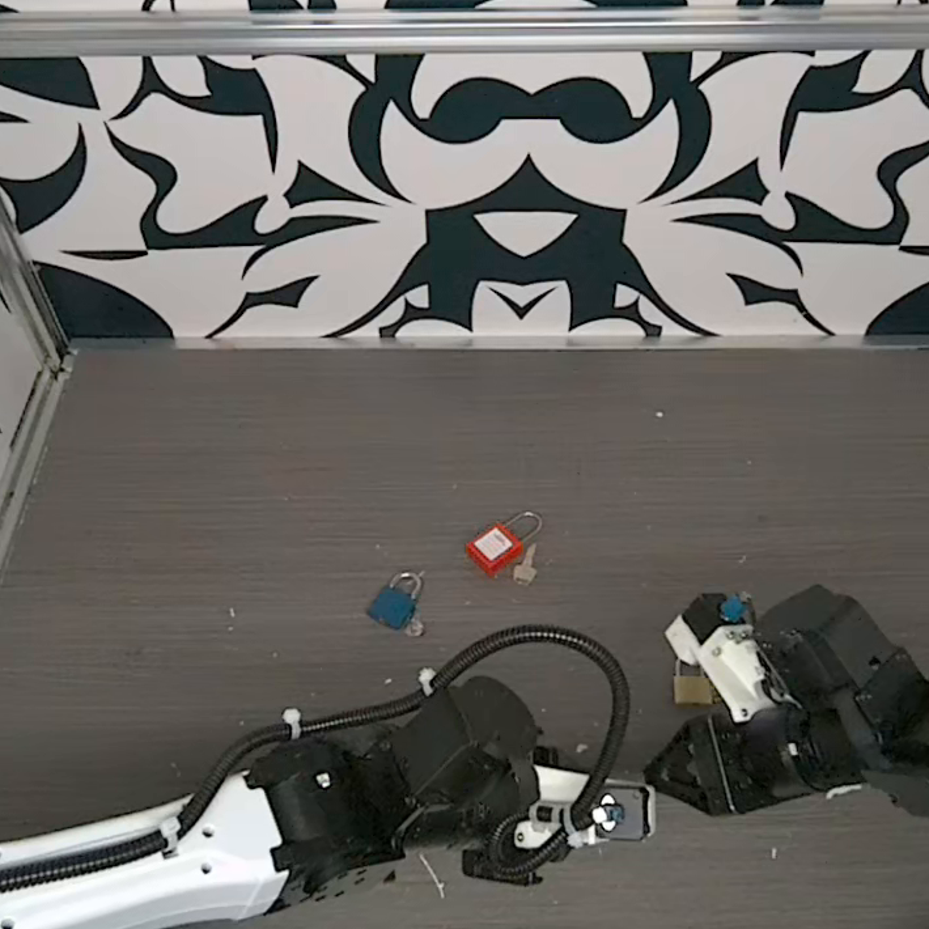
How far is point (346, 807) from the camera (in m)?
0.553
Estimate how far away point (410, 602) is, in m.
0.998
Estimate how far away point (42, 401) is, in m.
1.244
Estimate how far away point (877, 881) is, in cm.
85.1
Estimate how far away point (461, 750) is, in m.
0.563
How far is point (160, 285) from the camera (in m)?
1.218
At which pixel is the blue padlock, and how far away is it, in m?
(394, 605), 0.998 m
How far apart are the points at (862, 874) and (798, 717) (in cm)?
30.4
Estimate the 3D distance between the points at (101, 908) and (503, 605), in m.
0.586
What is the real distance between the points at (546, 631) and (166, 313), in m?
0.859
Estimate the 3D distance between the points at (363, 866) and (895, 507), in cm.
78.2
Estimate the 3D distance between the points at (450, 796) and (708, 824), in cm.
37.2
